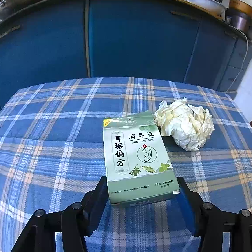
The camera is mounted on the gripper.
* **object width the green box at pixel [137, 160]:** 6 centimeters.
* **the tabletop at pixel [36, 147] or the green box at pixel [137, 160] in front:** The green box.
